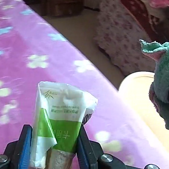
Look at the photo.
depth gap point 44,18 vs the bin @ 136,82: 87 cm
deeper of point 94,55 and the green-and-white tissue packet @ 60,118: point 94,55
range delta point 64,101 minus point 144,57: -62 cm
